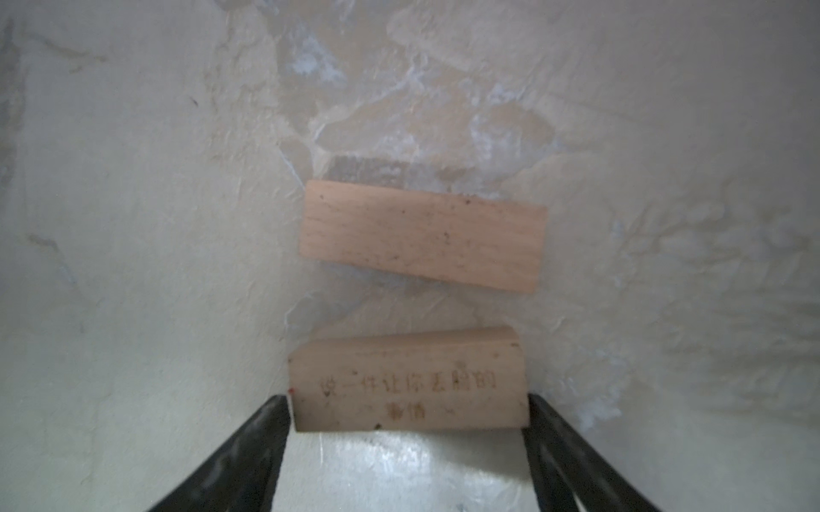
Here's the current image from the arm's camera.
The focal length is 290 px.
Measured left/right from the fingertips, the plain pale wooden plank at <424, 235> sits 0.7cm right.
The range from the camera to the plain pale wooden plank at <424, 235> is 8.9cm.
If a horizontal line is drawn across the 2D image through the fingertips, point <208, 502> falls below it.
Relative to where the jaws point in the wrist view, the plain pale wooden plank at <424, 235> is 5.2cm up.
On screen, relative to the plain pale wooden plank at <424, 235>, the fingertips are lower.
